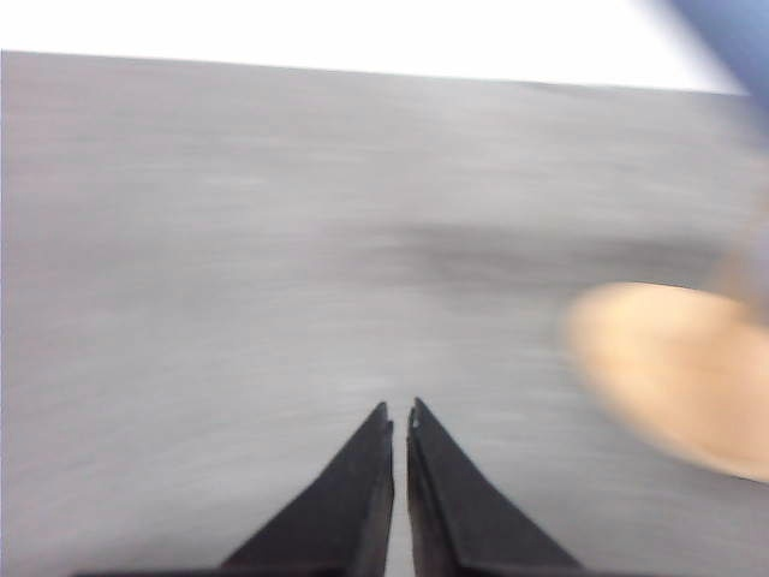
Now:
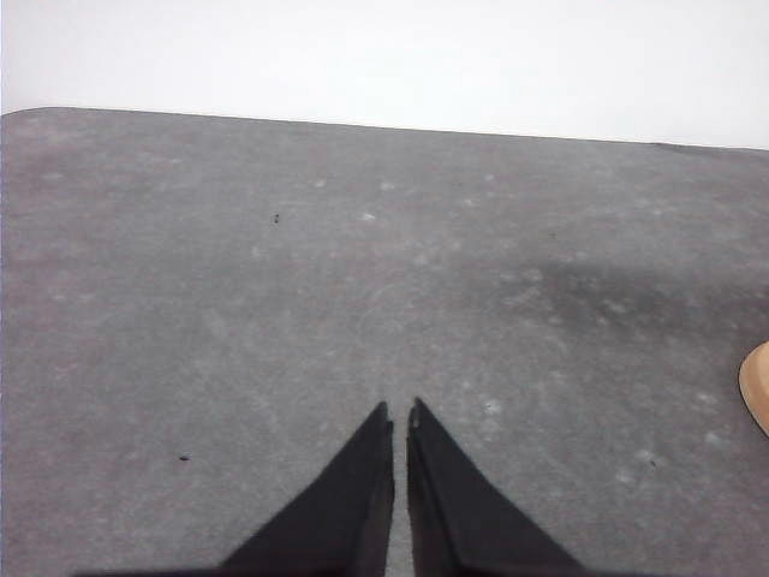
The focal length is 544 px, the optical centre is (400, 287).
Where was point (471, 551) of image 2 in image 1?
on the gripper
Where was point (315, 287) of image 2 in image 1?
[190, 269]
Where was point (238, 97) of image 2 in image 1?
[85, 37]
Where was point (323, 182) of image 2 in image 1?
[192, 140]
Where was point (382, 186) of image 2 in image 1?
[257, 143]
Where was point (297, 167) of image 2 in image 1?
[161, 122]
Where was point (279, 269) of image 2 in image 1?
[150, 251]
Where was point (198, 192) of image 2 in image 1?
[50, 161]
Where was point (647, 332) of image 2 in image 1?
[506, 290]
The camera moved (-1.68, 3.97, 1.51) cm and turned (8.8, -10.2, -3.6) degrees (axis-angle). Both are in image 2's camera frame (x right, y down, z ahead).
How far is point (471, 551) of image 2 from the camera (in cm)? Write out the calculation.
Match in image 1: it moves with the camera, so can't triangulate
Estimated depth ≈ 7.1 cm
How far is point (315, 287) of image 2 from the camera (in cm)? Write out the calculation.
Match in image 1: (190, 269)
Lens distortion: small
Without the rotation = (190, 269) rotated by (-8.8, 10.2, 3.6) degrees = (293, 342)
Shift in y = 342 - 287 = 55 px
Pixels from centre = 342 - 287 = 55 px
Depth = (focal length × move down - pixels from centre × move ahead) / shift = (544 × 3.97 - 55 × 1.51) / 55 = (2159.68 - 83.05) / 55 = 2076.63 / 55 = 37.8 cm
